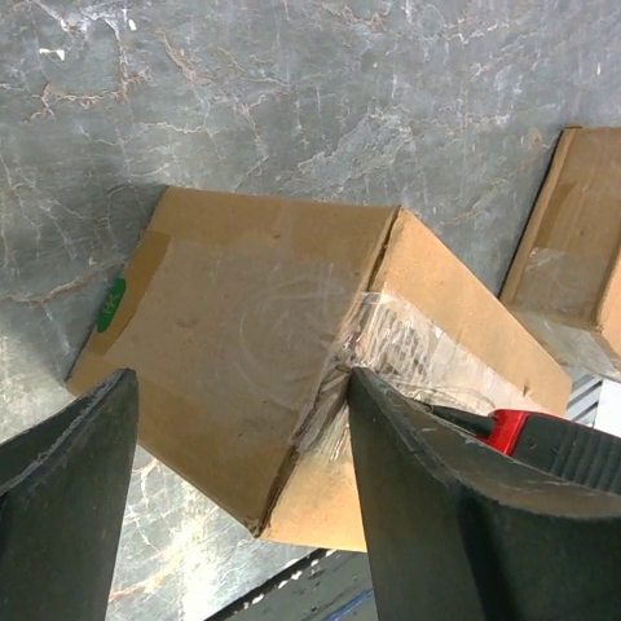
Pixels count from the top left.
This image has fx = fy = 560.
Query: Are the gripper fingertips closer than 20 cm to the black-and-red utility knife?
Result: yes
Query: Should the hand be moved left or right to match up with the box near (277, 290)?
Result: Looks like right.
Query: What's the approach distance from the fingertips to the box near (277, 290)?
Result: 2.8 cm forward.
